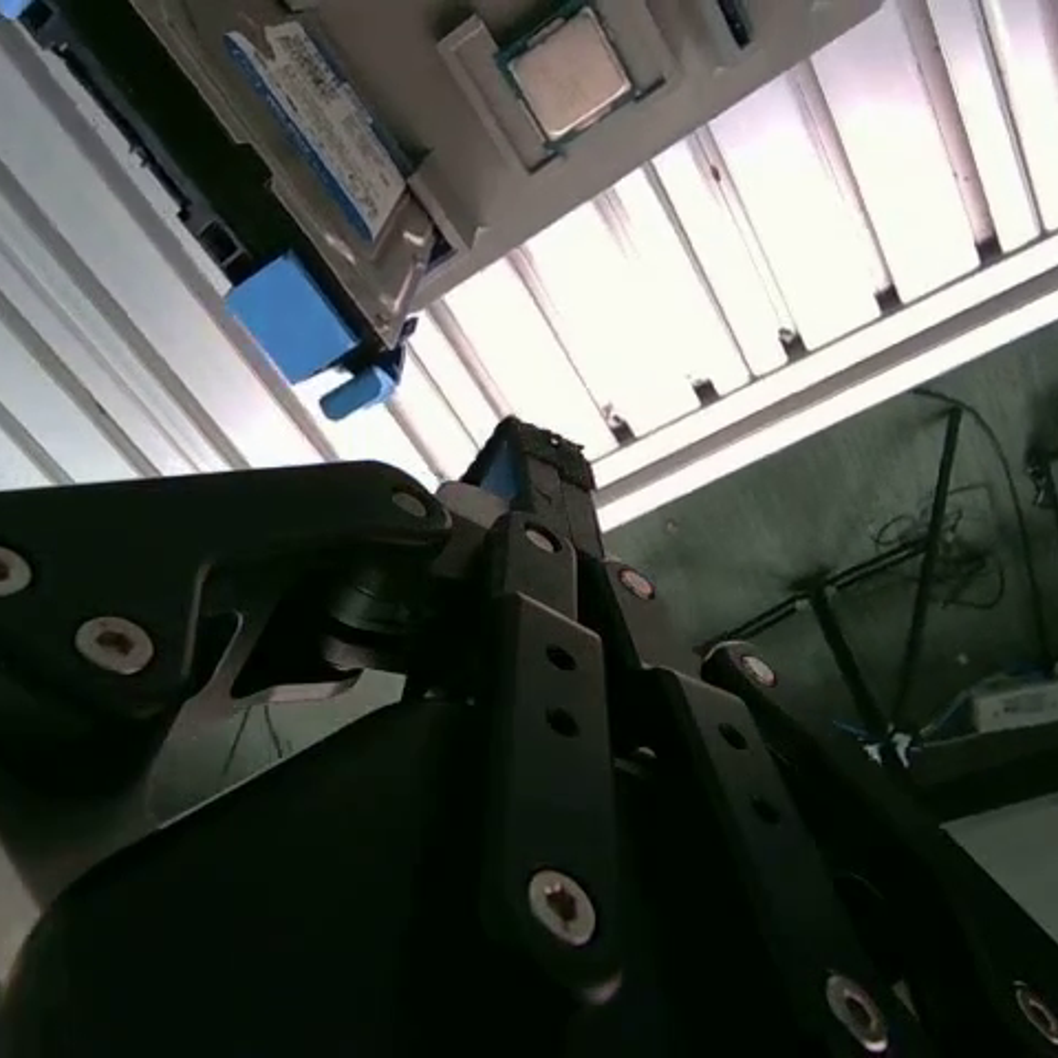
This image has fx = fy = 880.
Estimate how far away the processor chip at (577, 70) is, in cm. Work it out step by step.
Actual span ≈ 3.3 cm
Edge pixels: (525, 99), (613, 52)
Apparent span = sqrt((613 - 525)^2 + (99 - 52)^2) = 100 px
Distance = focal length * actual span / apparent span = 880 * 3.3 / 100 = 29.0 cm
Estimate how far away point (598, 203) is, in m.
0.338
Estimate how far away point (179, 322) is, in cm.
37.3
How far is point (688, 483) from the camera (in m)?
0.398
